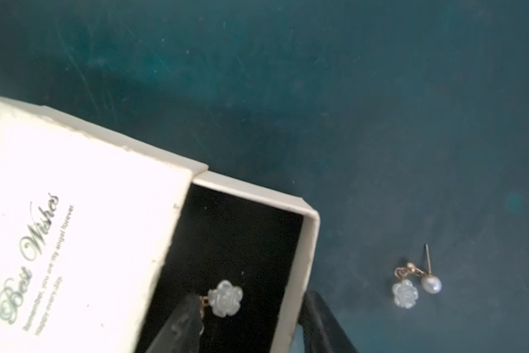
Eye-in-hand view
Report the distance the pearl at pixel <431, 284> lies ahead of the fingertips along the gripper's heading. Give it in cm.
In the gripper's forward direction, the gap from the tips to the pearl at pixel <431, 284> measures 2.8 centimetres.
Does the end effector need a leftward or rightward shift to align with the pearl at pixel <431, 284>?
Horizontally, the pearl at pixel <431, 284> is offset from the gripper to the right.
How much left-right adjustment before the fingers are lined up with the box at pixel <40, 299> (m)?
Centering the tool tip on the box at pixel <40, 299> calls for a sideways translation of 0.064 metres to the left.
